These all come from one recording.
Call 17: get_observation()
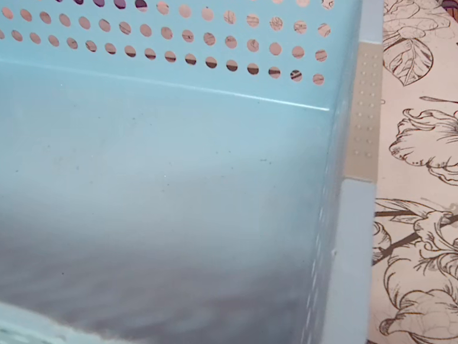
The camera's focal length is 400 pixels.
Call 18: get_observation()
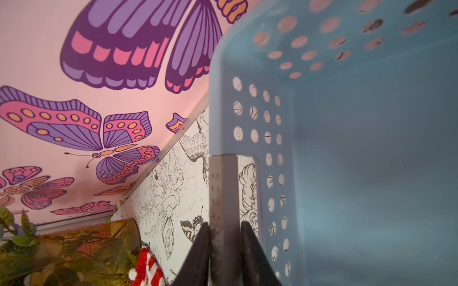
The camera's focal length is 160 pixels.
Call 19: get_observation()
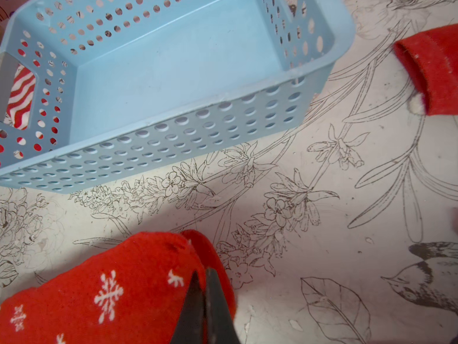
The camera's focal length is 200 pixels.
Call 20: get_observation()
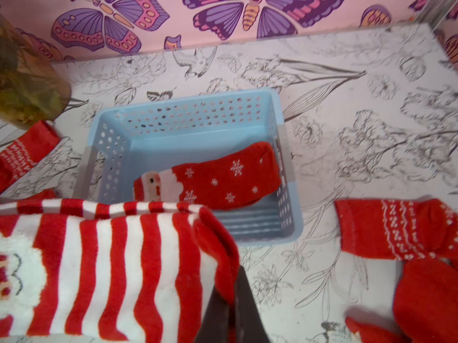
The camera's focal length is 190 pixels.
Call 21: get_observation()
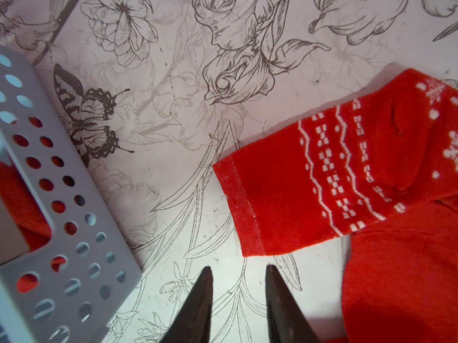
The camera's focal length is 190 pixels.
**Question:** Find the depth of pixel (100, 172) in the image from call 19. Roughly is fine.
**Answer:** 7 inches

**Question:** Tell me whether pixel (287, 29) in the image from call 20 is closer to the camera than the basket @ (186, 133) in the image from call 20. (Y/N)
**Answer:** N

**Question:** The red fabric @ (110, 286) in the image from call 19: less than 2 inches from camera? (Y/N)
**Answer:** N

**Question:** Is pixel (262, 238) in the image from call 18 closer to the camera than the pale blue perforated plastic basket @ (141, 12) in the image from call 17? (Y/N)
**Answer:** Y

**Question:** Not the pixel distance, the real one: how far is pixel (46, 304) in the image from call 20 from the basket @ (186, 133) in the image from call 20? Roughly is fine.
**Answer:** 11 inches

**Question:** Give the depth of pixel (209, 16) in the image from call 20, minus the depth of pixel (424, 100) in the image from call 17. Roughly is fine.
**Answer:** 6 inches

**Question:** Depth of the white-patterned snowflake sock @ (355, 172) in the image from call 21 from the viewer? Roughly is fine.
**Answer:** 5 inches

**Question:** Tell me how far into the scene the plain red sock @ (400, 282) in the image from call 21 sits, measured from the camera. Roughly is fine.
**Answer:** 5 inches

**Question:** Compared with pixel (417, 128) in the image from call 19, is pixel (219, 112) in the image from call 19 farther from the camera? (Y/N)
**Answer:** N

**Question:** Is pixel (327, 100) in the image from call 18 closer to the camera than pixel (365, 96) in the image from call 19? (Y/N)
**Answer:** Y

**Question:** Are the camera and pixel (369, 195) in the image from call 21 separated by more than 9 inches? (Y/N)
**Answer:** N

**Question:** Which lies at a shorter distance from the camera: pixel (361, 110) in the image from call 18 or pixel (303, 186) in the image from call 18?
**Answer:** pixel (361, 110) in the image from call 18

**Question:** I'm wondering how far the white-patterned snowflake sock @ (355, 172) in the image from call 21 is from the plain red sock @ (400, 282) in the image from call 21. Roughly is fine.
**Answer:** 3 inches

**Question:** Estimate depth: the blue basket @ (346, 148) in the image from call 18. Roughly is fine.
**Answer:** 4 inches

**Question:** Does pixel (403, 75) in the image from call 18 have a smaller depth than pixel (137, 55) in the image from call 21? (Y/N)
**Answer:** Y

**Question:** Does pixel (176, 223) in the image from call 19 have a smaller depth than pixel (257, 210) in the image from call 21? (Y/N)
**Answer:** N

